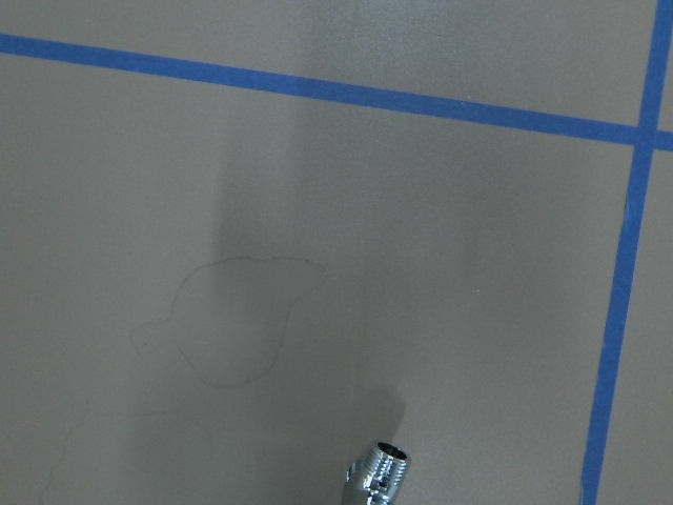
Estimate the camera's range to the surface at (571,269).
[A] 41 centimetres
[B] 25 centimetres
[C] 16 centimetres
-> [B] 25 centimetres
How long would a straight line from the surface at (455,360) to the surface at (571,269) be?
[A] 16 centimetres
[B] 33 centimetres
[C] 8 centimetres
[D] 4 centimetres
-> [C] 8 centimetres
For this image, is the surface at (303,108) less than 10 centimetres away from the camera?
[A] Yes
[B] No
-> [B] No
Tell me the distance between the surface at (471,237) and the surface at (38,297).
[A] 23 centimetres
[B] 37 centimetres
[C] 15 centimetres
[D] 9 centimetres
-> [A] 23 centimetres
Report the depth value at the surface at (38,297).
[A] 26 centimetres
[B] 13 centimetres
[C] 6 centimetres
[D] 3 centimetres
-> [A] 26 centimetres
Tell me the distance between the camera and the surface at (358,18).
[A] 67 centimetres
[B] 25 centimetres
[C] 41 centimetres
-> [B] 25 centimetres
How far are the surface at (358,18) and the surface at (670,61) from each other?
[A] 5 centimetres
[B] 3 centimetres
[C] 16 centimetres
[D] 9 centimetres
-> [C] 16 centimetres
